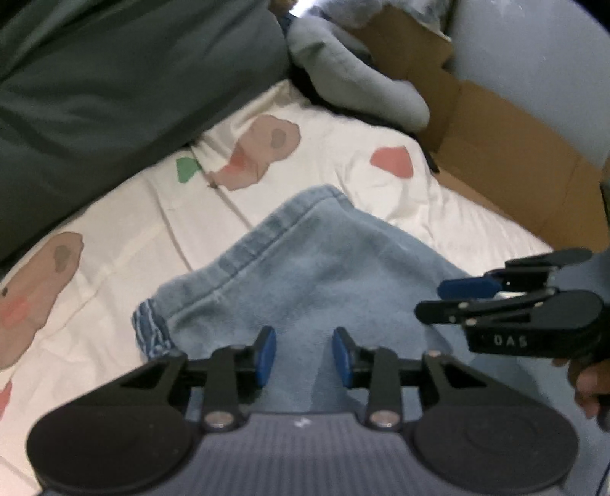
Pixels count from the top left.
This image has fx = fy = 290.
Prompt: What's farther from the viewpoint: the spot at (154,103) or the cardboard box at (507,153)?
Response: The cardboard box at (507,153).

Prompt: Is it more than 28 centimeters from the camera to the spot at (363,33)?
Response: Yes.

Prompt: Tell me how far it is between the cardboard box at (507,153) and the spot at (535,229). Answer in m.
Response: 0.172 meters.

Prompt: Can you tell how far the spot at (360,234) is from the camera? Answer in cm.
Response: 18.4 centimeters.

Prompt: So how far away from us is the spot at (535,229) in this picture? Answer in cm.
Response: 44.5 centimeters.

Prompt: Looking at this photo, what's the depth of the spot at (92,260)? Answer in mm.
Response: 223 millimeters.

